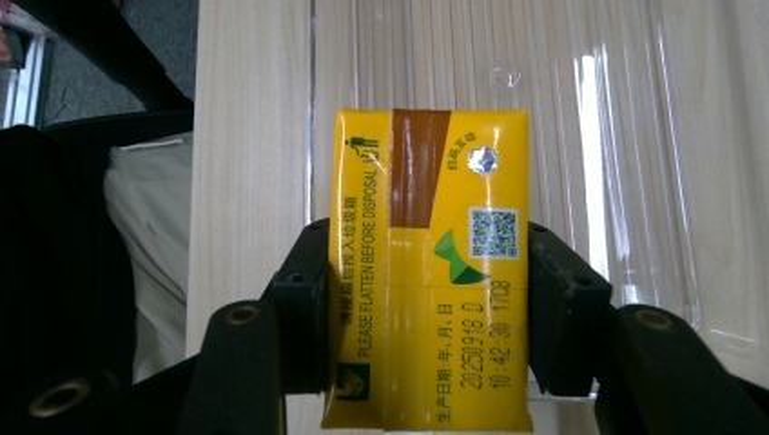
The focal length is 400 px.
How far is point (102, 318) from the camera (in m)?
0.274
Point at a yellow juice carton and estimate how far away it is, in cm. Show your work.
Position in the image: (428, 345)
Edges: (332, 270), (526, 270)
Apparent size = 526 - 332 = 194 px
Physical size ≈ 3.3 cm
Depth = focal length · physical size / apparent size = 400 · 3.3 / 194 = 6.8 cm
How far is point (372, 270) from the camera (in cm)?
6.6
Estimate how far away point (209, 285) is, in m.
0.199
